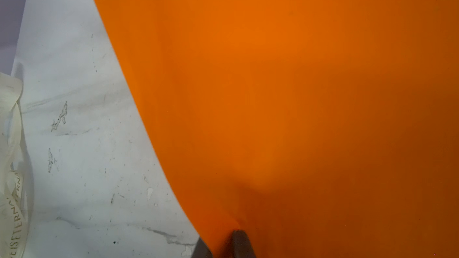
To line the hand up with the cream ribbon at pixel 0,244, how far left or right, and how far up or down, in mm?
Answer:
283 mm left; 180 mm down.
Along the approach axis, how far is the cream ribbon at pixel 0,244 ahead of the jaws, in mm?
Answer:
About 127 mm.
